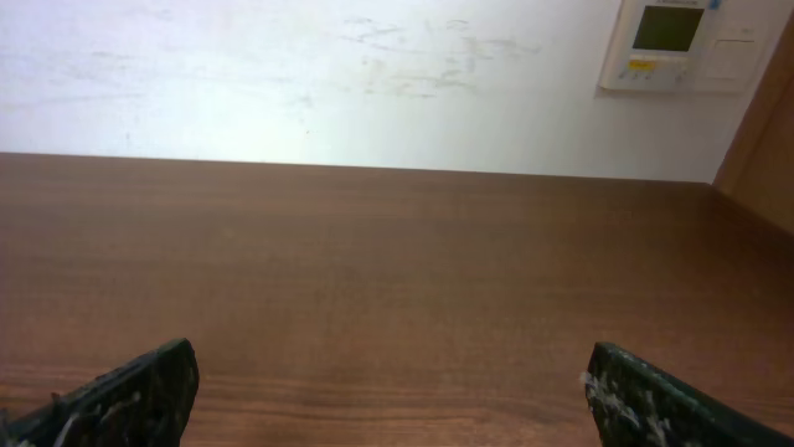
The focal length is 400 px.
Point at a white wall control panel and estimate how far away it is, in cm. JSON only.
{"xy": [676, 45], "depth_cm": 52.1}
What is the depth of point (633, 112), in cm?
58.4
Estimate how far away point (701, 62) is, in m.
0.534
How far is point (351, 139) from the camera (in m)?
0.598
